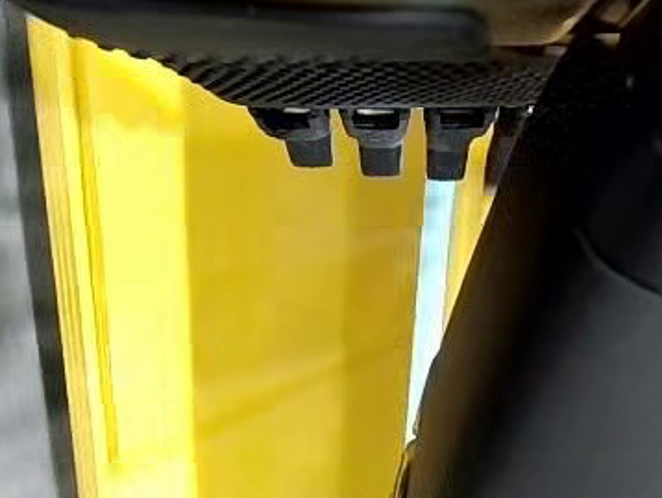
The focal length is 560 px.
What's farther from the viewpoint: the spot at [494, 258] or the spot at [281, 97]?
the spot at [281, 97]
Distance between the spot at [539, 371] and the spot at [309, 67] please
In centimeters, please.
5.4 cm
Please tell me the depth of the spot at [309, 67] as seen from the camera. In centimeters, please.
8.5 cm
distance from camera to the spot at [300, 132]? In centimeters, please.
14.7 cm
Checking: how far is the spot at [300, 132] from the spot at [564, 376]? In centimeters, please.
9.9 cm
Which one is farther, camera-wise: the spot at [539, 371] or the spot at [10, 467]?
the spot at [10, 467]
